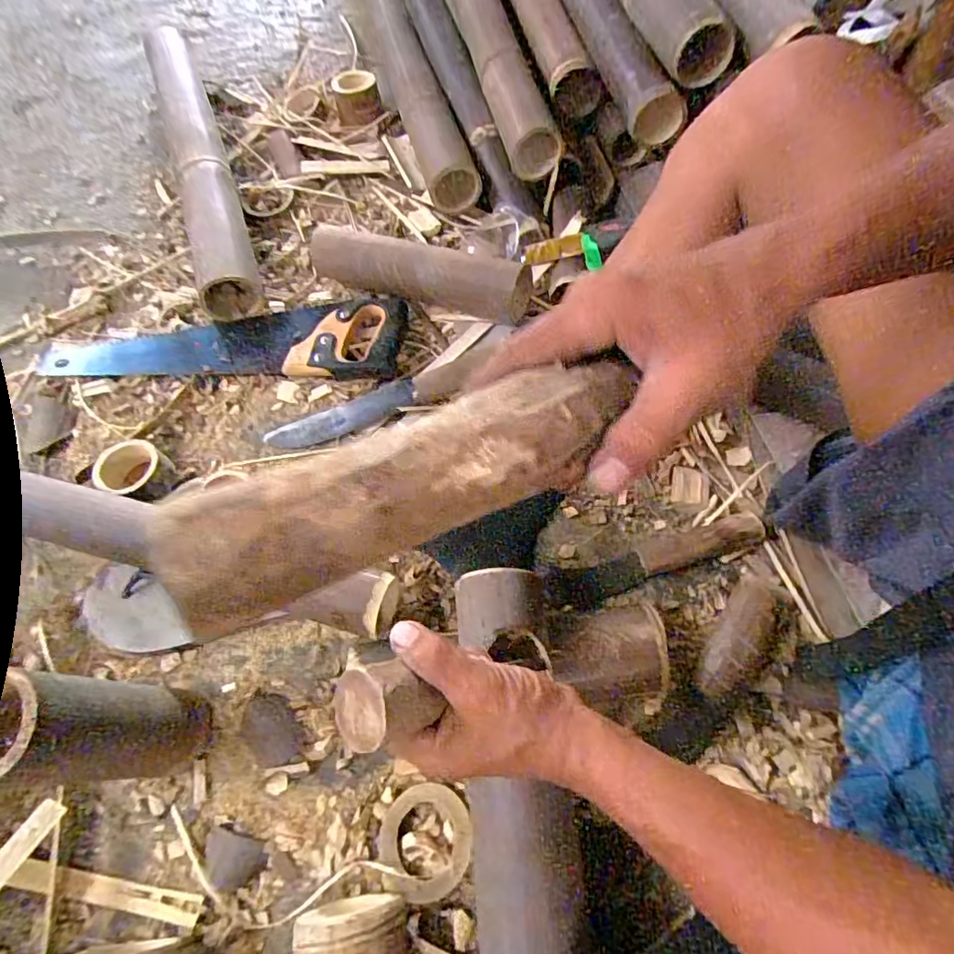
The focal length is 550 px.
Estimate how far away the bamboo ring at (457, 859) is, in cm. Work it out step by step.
Edge pixels: (424, 782), (424, 905)
Actual size ≈ 10.2 cm
Apparent size = 905 − 782 = 123 px
Distance = focal length × actual size ÷ apparent size = 550 × 10.2 ÷ 123 = 45.6 cm
